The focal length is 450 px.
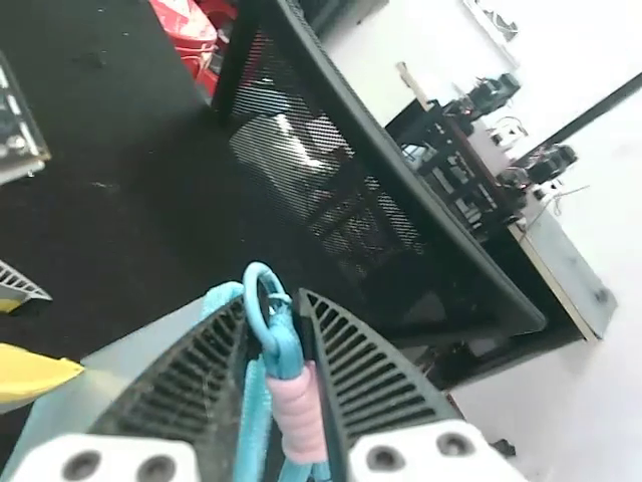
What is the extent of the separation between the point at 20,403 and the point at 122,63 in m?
0.497

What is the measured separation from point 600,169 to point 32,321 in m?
1.635

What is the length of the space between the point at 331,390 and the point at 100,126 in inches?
18.94

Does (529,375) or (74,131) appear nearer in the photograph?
(74,131)

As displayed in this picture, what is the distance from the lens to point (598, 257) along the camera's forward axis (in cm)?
144.2

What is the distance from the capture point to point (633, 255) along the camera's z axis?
1.381m

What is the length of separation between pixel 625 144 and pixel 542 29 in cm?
52.1

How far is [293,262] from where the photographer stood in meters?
0.573

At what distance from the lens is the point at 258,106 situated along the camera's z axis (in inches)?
23.65

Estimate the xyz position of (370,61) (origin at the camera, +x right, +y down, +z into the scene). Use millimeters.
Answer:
(249, -775, 2045)

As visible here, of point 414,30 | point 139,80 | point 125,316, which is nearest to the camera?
point 125,316

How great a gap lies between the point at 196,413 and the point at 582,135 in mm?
1747

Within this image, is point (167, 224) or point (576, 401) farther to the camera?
point (576, 401)

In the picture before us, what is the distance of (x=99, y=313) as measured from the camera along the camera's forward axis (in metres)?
0.372

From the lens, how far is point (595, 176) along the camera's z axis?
148.9 centimetres

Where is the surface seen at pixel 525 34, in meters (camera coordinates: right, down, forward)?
(0.773, -0.736, 1.683)

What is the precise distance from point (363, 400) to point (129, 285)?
358 mm

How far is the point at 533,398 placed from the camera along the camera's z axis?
1485mm

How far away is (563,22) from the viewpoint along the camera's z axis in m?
1.602

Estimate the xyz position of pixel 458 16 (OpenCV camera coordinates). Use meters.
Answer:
(0.565, -0.858, 1.799)

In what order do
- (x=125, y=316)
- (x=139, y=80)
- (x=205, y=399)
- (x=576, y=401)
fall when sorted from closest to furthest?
(x=205, y=399) → (x=125, y=316) → (x=139, y=80) → (x=576, y=401)

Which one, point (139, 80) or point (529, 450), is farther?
point (529, 450)

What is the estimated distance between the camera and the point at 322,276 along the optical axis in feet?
1.954
